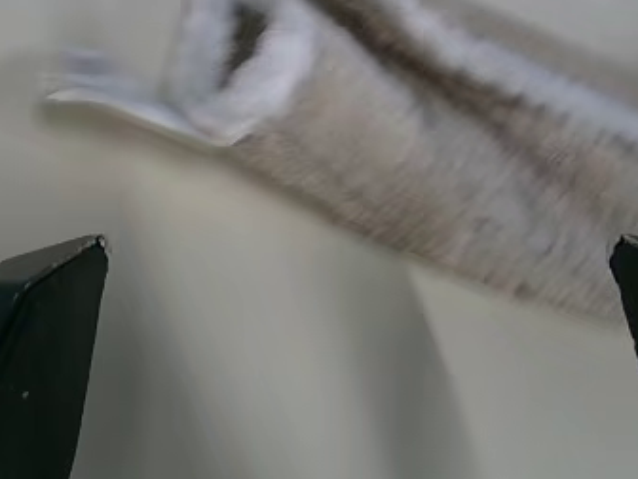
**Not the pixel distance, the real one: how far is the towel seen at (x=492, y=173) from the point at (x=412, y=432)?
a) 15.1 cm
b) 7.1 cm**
b

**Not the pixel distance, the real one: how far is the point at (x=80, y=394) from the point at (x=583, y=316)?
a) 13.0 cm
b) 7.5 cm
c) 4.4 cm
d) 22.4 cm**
a

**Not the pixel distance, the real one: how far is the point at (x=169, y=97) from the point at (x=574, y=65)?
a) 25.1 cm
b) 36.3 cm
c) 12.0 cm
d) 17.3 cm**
c

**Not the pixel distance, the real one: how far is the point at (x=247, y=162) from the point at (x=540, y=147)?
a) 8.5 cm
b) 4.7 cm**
a

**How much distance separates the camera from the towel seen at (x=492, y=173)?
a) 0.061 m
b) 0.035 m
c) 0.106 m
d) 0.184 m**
d

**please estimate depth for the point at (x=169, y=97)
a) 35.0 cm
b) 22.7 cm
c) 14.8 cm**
c

